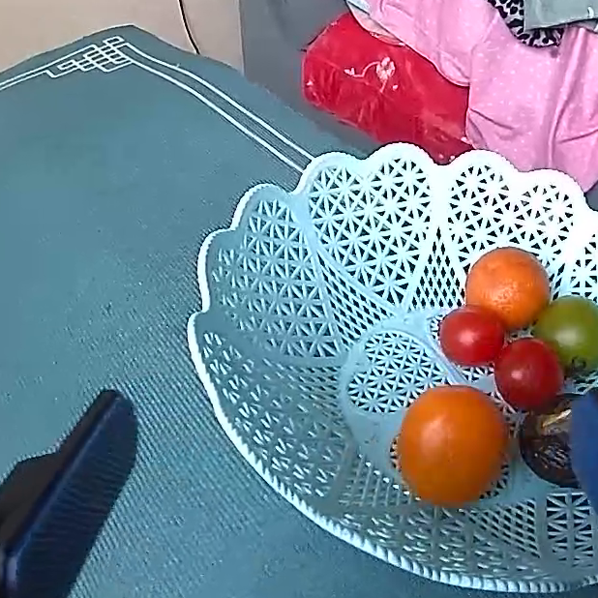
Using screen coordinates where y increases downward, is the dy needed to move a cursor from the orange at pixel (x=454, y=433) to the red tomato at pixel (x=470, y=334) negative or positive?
negative
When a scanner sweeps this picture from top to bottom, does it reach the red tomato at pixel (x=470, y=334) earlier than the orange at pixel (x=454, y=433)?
yes
